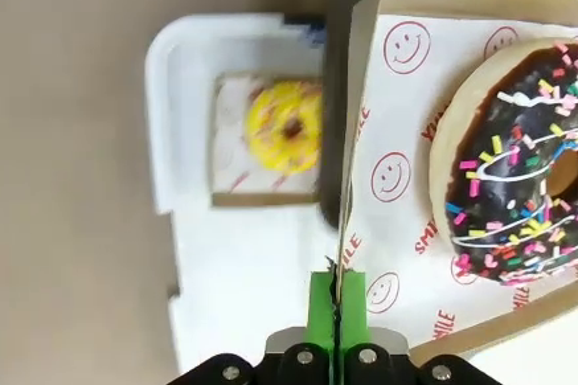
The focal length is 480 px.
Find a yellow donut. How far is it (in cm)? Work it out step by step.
Position in the image: (283, 117)
Opposite edges: (283, 81), (283, 173)
Apparent span = 173 − 81 = 92 px
Actual span ≈ 9.2 cm
Depth = focal length × actual span ÷ apparent span = 480 × 9.2 ÷ 92 = 48.0 cm
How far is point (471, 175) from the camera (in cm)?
15.9
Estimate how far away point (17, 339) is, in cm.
44.0
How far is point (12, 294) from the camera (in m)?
0.42
